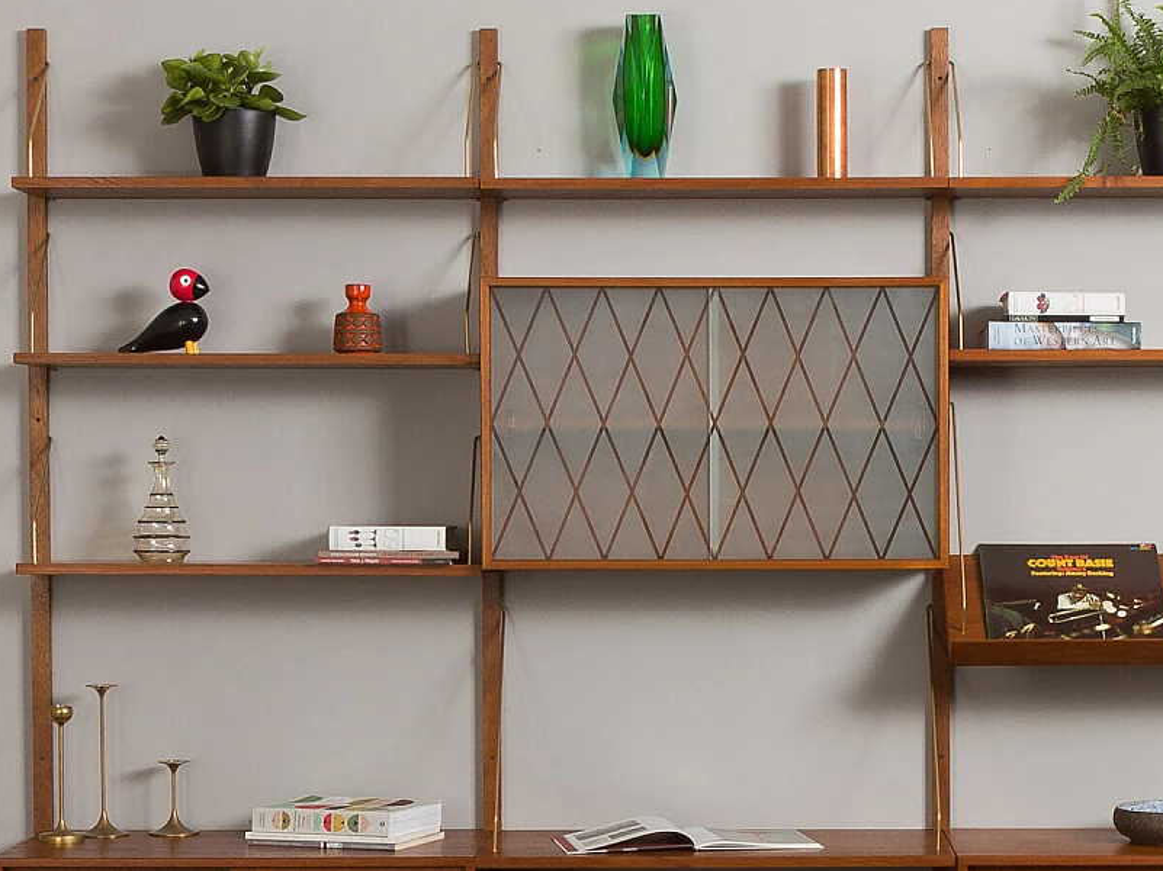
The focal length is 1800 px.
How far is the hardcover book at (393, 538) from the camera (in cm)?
353.3
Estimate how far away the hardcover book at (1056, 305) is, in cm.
352.1
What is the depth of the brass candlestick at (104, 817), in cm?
362.5
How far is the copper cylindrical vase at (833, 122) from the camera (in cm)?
358.8
